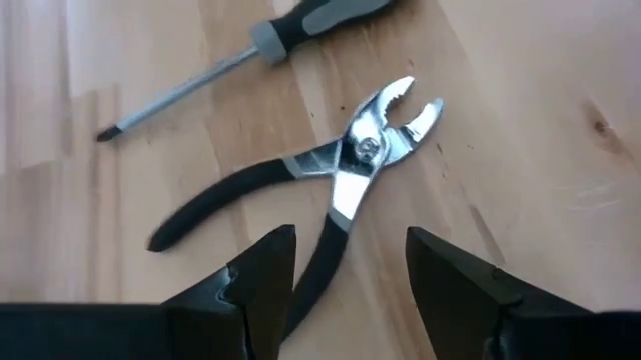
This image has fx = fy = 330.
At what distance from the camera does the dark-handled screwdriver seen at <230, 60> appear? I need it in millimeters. 175
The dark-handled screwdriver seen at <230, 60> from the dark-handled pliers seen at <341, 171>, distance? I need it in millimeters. 88
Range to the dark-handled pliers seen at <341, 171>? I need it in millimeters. 150
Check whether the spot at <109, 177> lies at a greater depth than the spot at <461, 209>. yes
